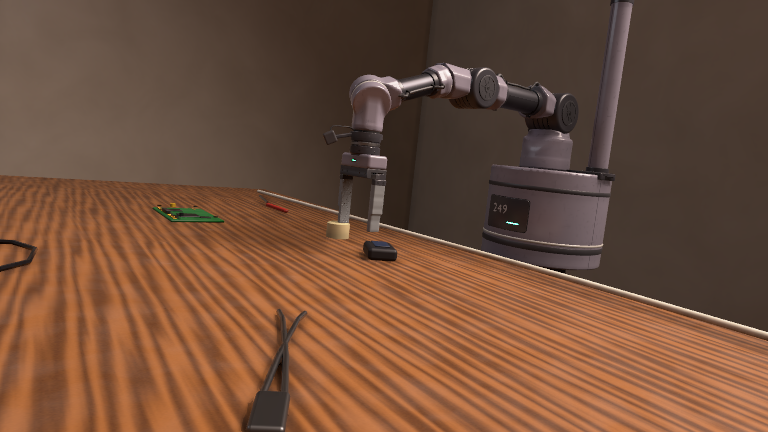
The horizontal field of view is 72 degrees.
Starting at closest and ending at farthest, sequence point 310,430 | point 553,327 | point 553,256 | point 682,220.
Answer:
point 310,430 < point 553,327 < point 553,256 < point 682,220

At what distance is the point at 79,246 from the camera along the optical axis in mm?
916

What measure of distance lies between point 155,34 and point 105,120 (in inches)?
22.37

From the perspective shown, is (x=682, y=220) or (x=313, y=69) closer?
(x=682, y=220)

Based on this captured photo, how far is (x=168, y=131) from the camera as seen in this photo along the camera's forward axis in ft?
10.379

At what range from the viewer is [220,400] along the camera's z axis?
1.407ft

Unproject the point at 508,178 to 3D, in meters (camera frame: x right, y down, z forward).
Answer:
(0.344, -0.104, 1.469)

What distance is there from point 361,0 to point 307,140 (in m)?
1.064

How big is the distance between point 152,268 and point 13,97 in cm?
254.4

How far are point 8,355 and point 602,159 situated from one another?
53.33 inches

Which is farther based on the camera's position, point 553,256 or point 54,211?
point 553,256

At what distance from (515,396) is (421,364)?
0.100m

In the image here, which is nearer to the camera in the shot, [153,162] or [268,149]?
[153,162]

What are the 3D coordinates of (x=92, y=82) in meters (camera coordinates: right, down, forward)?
(-1.594, -0.730, 2.909)

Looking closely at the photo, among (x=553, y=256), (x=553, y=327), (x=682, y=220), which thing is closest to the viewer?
(x=553, y=327)

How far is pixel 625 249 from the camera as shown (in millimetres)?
2743

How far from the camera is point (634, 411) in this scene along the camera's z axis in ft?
1.607

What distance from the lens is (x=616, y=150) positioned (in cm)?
279.7

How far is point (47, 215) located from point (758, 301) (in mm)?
2587

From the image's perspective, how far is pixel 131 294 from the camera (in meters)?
0.680

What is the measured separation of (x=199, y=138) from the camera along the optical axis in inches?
128.70

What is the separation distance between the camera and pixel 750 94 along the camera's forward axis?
7.508ft

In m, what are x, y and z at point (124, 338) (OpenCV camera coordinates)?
(-0.261, 0.123, 0.535)
